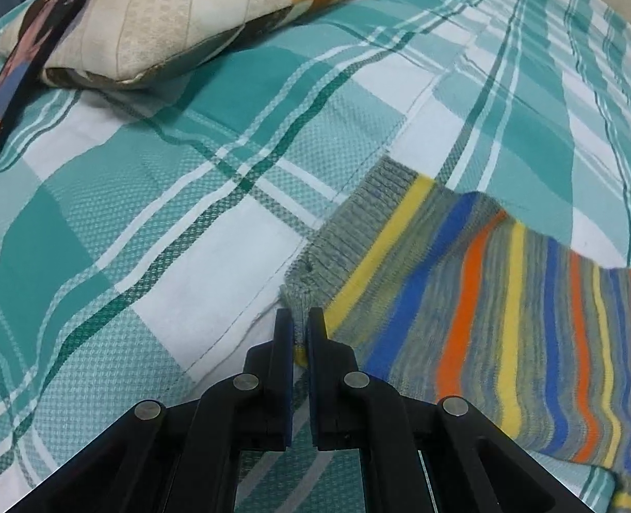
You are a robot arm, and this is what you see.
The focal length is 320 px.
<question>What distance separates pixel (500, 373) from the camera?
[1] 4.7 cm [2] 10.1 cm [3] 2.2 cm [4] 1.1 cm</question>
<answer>2</answer>
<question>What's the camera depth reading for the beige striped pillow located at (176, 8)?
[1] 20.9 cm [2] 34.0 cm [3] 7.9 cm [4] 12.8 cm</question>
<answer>4</answer>
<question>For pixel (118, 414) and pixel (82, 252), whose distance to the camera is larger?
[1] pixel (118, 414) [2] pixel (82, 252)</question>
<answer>2</answer>
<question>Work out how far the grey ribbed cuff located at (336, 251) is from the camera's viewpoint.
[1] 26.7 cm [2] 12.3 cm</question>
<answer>2</answer>
